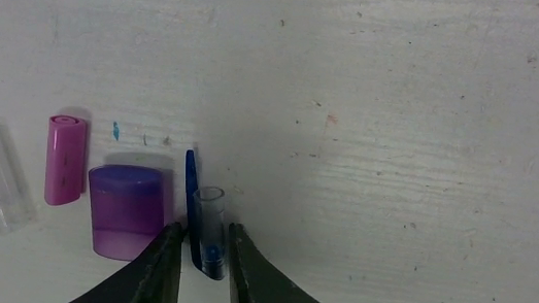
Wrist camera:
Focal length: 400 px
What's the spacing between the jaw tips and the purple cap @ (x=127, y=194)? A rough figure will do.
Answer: roughly 0.03 m
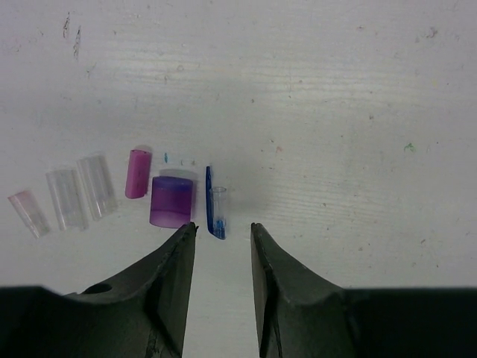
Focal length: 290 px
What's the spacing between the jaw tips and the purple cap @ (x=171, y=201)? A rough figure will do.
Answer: roughly 0.05 m
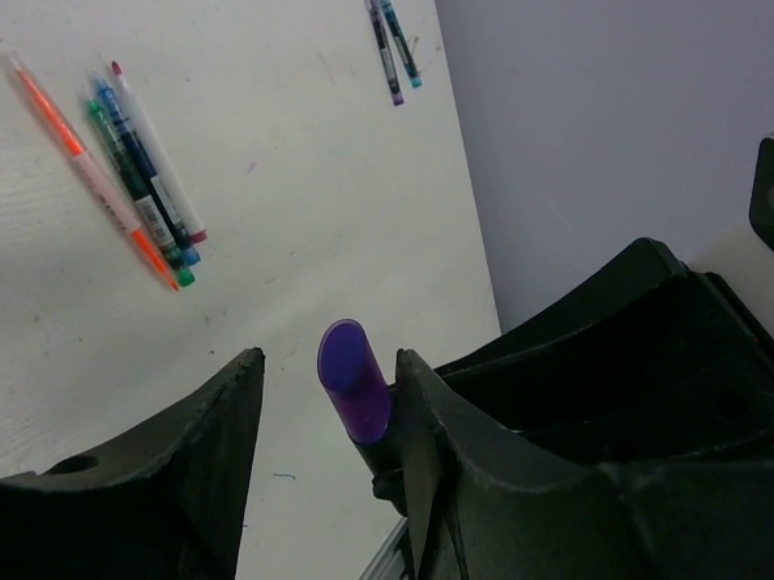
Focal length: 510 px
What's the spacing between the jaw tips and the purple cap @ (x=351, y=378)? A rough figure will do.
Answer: roughly 0.01 m
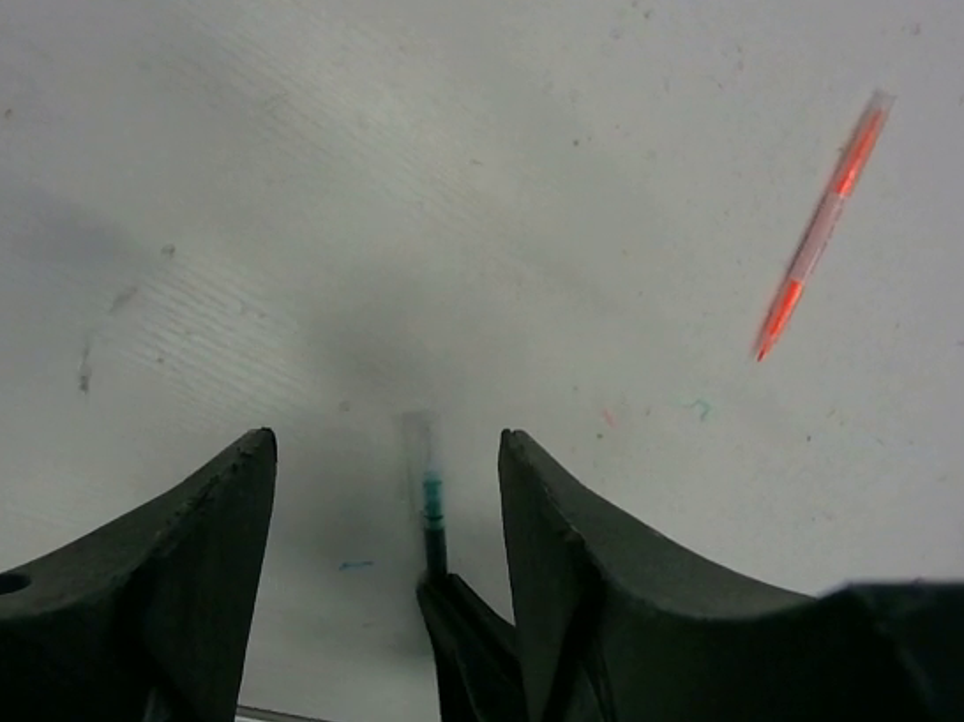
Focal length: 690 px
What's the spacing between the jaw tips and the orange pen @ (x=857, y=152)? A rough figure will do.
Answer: roughly 0.32 m
